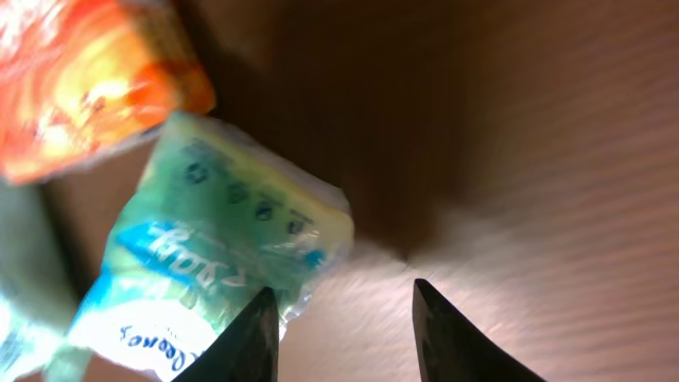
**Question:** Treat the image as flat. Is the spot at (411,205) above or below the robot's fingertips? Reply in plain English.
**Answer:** In the image, the spot at (411,205) is above the robot's fingertips.

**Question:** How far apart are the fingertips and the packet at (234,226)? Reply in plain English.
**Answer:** The gap is 3.7 centimeters.

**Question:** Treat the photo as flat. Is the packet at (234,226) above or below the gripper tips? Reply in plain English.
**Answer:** In the photo, the packet at (234,226) is above the gripper tips.

